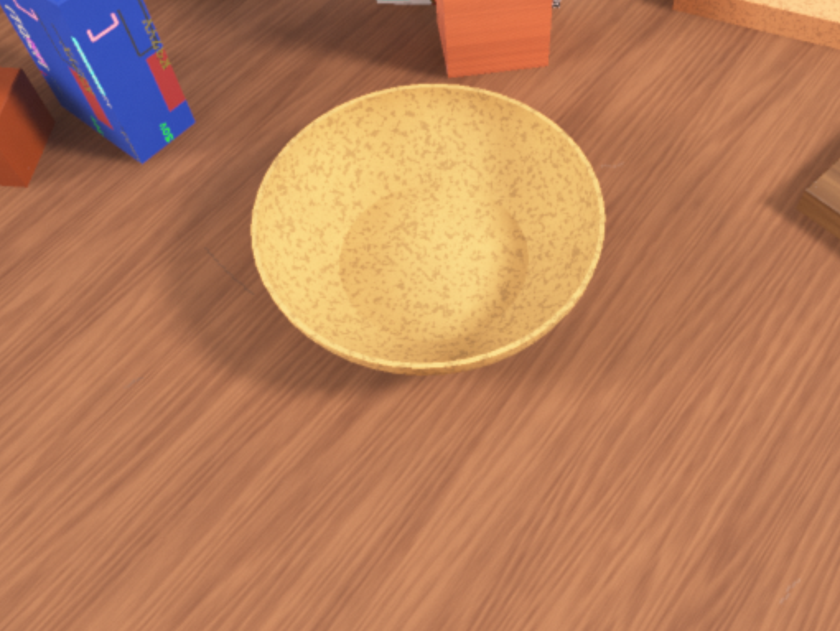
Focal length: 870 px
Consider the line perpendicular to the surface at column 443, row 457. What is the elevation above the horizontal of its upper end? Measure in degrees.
90
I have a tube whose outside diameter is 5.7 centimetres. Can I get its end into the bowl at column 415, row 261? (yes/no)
Yes
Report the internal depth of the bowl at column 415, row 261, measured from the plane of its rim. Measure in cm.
2.8
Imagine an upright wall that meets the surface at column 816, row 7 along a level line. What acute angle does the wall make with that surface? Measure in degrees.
88
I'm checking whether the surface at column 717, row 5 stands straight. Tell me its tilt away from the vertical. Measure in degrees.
0
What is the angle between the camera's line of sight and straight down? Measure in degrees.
32
